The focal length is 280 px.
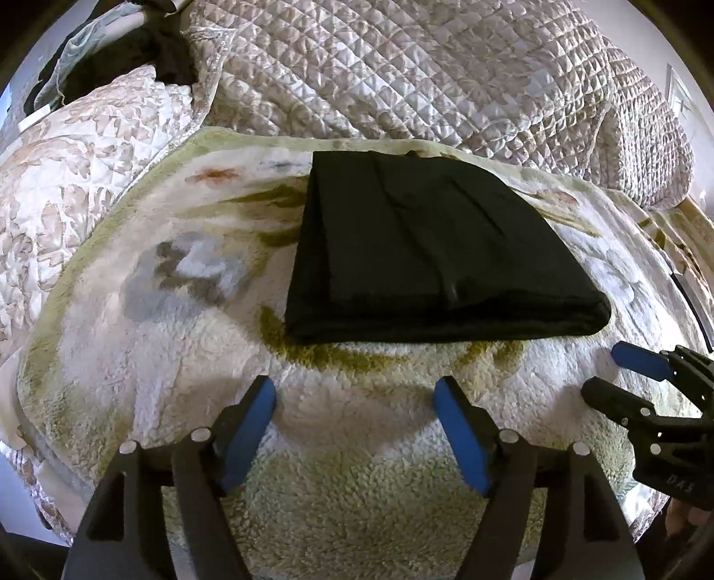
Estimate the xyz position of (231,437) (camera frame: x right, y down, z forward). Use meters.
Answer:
(-0.036, 0.040, 0.070)

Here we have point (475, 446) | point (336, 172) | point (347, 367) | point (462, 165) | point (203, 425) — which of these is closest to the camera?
point (475, 446)

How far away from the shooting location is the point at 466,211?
0.167m

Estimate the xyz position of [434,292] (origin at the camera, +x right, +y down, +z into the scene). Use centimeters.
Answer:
(3.6, -0.6, 11.6)

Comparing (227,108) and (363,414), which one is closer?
(363,414)

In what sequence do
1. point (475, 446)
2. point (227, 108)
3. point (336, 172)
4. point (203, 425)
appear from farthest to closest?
point (227, 108), point (336, 172), point (203, 425), point (475, 446)

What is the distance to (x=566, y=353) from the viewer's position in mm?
131

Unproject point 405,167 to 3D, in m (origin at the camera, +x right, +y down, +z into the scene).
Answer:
(0.044, -0.115, 0.203)

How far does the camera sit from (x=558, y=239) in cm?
16.5

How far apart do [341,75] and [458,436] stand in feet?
1.570

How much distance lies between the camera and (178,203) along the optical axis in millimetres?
204

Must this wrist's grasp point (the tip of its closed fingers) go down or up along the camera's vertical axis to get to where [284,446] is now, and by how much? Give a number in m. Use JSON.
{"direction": "down", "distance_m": 0.021}

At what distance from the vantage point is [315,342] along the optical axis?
0.132 m

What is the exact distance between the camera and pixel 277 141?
343mm

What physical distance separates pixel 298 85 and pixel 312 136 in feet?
0.318

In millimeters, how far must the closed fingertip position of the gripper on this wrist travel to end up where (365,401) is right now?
19

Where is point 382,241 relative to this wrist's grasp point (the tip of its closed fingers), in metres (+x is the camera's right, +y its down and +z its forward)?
(0.016, -0.069, 0.011)

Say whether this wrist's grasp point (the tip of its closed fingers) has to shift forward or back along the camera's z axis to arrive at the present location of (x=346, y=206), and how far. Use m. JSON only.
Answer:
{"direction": "forward", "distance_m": 0.035}

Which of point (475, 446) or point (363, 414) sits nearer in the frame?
point (475, 446)

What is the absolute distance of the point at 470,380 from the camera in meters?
0.122

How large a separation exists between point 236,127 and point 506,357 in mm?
500

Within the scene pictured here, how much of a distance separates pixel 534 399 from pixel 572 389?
0.033 meters

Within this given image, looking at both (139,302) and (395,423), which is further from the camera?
(139,302)

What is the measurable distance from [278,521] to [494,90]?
22.99 inches

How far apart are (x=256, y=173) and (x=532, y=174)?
429 millimetres

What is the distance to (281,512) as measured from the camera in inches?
3.10

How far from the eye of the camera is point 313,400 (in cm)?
11.3
